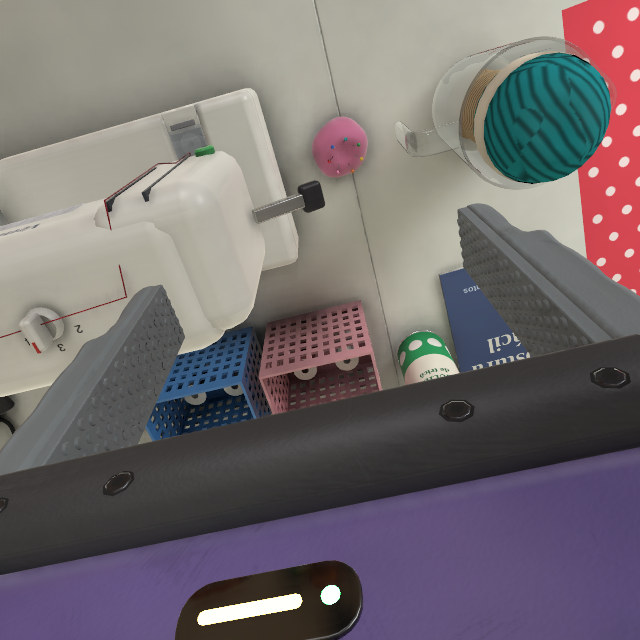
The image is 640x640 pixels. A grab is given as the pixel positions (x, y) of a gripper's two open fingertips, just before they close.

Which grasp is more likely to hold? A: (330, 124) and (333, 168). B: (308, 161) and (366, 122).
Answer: B

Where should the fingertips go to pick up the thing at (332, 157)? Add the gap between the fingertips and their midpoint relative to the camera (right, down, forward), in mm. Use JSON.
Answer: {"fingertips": [[305, 162], [374, 131]], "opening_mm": 83, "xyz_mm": [22, -194, 550]}

